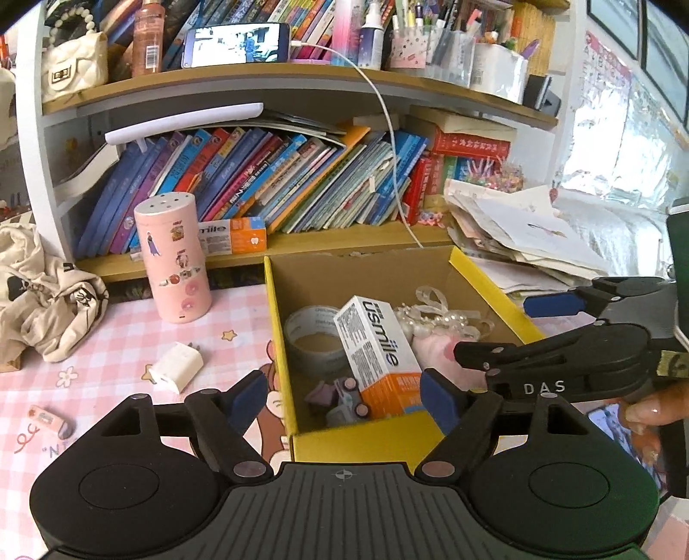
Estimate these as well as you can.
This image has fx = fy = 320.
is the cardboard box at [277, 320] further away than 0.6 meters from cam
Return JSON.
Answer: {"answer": false}
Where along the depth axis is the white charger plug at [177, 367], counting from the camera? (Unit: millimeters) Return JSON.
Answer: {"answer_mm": 312}
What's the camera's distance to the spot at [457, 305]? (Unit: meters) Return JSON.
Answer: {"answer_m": 0.394}
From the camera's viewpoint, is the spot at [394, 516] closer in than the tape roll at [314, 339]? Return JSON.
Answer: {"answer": true}
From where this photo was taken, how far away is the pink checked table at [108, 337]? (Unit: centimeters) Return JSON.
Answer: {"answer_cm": 36.2}
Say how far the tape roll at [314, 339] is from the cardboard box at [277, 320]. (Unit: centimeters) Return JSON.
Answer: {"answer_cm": 14.6}
